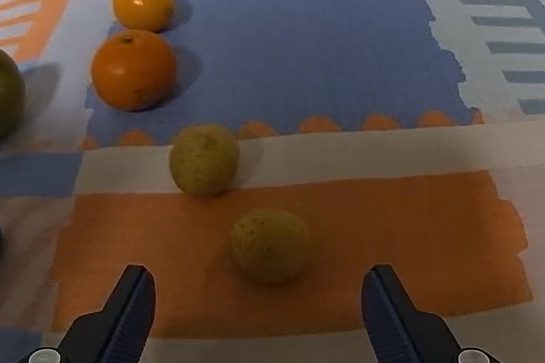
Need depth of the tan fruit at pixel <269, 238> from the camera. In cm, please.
13.9
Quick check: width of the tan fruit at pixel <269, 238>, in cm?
2.6
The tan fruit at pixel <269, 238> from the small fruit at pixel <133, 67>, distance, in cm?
10.2
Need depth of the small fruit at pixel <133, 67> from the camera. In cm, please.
19.0
